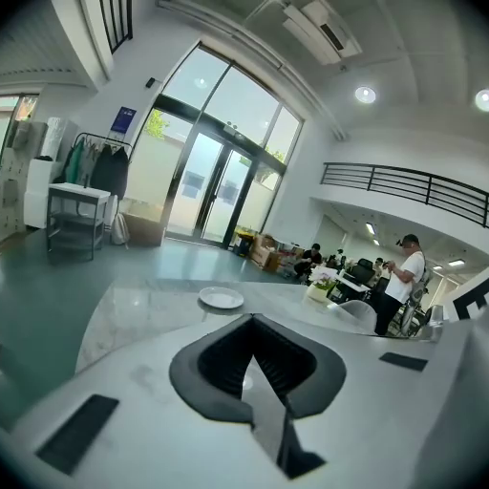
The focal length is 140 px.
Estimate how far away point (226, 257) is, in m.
3.106
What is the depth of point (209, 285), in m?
0.587
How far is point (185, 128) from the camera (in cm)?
222.8
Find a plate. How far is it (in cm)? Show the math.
Pixel: (222, 298)
Endpoints: (198, 295), (244, 301)
Size in the image = √((244 - 198)² + (301 - 295)²) = 46 px
True size ≈ 17.4 cm
Distance from the camera = focal length · true size / size in the image = 140 · 17.4 / 46 = 53.0 cm
